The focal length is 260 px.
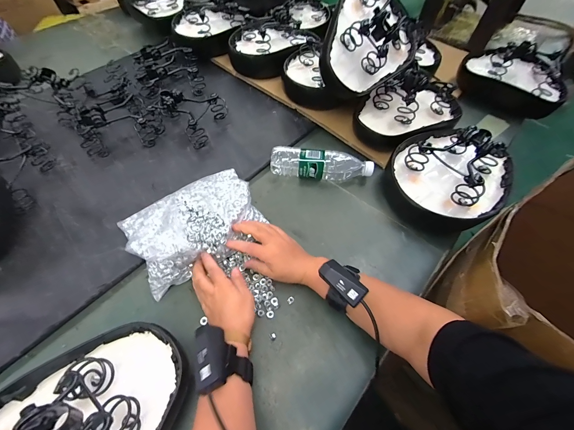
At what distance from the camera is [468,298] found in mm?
443

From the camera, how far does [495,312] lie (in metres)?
0.391

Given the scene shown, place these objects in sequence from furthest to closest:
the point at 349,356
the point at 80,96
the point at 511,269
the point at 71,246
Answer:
the point at 511,269
the point at 80,96
the point at 71,246
the point at 349,356

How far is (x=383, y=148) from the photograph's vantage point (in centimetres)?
59.1

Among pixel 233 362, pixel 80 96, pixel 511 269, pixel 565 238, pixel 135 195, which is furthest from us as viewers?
pixel 511 269

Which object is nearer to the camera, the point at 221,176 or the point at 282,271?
the point at 282,271

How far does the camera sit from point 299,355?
1.344 ft

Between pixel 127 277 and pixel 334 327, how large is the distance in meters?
0.378

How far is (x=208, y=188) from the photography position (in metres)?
0.522

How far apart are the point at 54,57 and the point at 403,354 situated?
1270 mm

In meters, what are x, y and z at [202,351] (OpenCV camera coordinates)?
(-0.099, 0.160, 0.302)

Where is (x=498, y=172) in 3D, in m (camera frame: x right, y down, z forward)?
(0.436, -0.088, 0.534)

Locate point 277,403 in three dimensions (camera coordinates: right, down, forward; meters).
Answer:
(-0.014, 0.272, 0.373)

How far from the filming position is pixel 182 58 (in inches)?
30.54

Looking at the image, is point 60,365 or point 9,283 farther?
point 9,283

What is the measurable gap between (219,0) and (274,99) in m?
0.376

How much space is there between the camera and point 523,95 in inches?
26.74

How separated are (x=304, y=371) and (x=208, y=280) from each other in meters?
0.207

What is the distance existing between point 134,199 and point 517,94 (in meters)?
0.989

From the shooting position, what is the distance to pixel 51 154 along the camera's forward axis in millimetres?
609

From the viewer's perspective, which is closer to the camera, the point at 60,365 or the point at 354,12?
the point at 60,365

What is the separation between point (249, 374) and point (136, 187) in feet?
1.479

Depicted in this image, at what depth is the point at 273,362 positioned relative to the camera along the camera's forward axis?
1.316 feet
